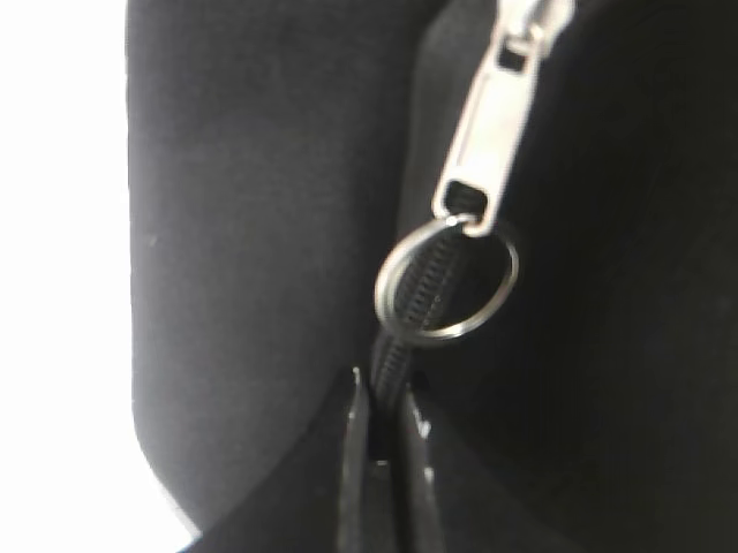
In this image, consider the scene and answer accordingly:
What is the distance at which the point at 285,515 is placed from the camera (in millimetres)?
68

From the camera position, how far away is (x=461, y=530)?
0.215 feet

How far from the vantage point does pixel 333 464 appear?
0.266ft

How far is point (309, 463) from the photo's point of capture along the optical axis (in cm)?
8.1

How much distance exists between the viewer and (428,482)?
0.077 meters

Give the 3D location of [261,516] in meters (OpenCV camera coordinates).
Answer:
(-0.013, 0.031, 0.068)

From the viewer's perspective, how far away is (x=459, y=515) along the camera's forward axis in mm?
69

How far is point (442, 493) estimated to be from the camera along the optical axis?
74mm

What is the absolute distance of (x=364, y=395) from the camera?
0.103m

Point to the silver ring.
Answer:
(446, 280)

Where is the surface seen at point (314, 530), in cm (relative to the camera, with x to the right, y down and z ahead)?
(-0.7, 3.1, 6.5)

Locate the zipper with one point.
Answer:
(404, 317)
